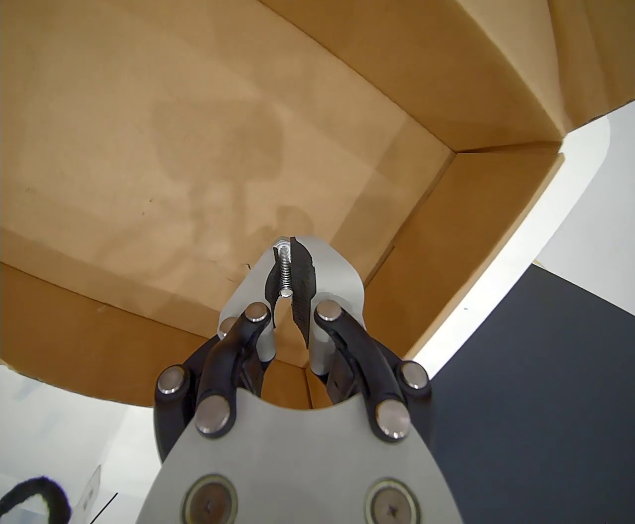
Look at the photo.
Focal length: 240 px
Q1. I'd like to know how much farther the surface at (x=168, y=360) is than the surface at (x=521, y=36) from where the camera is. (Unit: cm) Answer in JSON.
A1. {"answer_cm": 7.0}

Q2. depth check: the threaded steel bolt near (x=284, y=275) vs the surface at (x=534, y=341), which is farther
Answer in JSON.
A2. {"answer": "surface at (x=534, y=341)"}

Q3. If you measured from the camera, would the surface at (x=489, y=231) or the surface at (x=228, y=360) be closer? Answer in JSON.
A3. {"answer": "surface at (x=228, y=360)"}

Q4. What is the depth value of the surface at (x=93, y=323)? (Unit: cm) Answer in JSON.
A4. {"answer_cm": 14.6}

